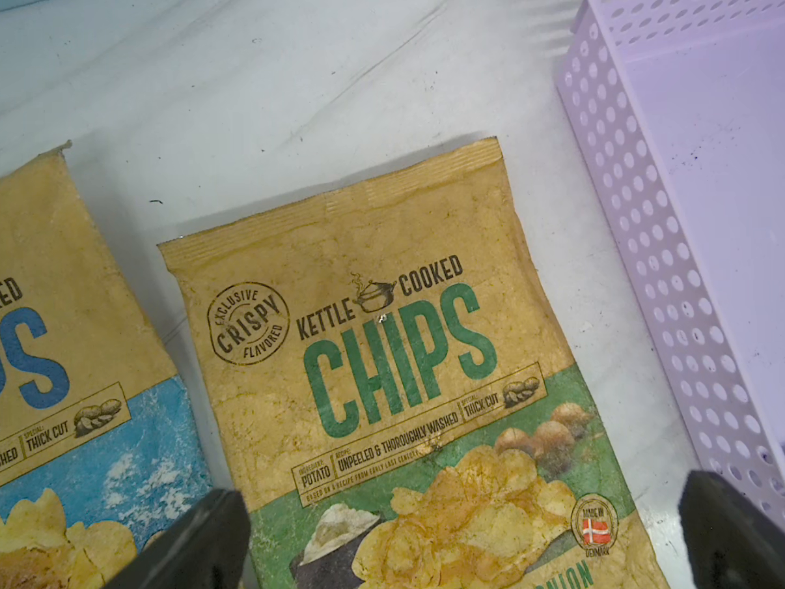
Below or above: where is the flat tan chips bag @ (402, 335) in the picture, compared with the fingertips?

above

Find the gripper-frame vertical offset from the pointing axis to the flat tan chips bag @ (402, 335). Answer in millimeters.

down 72

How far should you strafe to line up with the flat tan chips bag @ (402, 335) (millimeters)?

left 18

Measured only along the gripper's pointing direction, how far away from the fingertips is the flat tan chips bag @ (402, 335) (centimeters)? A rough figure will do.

15

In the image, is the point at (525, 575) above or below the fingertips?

below

